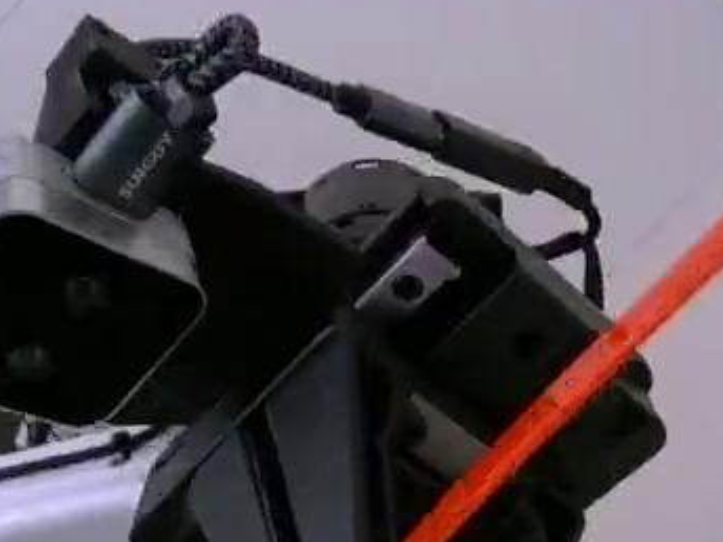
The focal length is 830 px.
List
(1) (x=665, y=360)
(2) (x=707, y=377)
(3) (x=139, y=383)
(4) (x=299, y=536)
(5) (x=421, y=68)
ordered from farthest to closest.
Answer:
(5) (x=421, y=68) > (1) (x=665, y=360) > (2) (x=707, y=377) > (3) (x=139, y=383) > (4) (x=299, y=536)

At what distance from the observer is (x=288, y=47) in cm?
76.0

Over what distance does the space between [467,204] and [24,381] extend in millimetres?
87

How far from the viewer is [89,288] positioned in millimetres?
138

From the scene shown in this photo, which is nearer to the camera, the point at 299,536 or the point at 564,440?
the point at 299,536

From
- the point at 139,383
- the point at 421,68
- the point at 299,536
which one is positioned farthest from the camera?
the point at 421,68

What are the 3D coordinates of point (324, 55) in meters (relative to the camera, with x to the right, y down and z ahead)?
(-0.034, -0.196, 0.767)

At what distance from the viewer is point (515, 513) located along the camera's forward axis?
15.3cm

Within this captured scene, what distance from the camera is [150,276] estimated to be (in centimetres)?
14.1

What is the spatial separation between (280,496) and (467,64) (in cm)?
69.5

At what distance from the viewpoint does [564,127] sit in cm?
82.0

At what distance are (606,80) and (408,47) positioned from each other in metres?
0.199

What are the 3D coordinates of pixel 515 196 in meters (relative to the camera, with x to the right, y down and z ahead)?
(0.153, -0.073, 0.825)

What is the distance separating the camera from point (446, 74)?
787 mm

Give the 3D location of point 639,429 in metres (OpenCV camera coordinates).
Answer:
(0.054, 0.031, 0.159)

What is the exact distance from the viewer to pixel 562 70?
31.53 inches

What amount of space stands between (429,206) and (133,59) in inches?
2.38

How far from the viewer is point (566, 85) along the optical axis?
807 mm

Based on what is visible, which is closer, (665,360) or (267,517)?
(267,517)

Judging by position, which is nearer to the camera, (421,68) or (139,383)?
(139,383)

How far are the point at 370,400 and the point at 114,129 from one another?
0.204 ft

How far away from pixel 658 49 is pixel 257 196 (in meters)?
0.744

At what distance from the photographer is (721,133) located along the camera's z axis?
0.843 m
